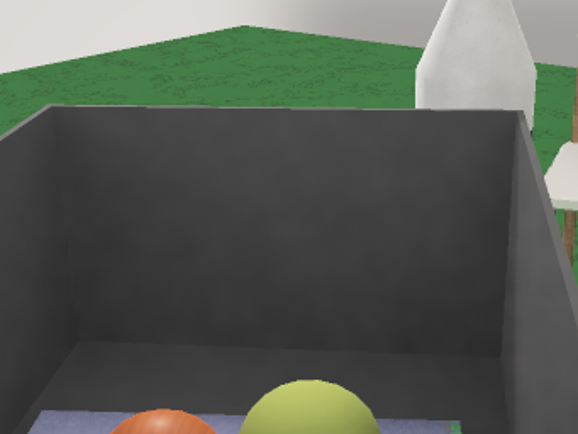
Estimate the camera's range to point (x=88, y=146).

66.2 cm

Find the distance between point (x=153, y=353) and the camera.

69.1 cm

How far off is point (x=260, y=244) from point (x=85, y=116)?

13.9 cm

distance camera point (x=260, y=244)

66.9 cm

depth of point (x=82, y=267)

69.2 cm

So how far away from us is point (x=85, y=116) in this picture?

65.5 cm

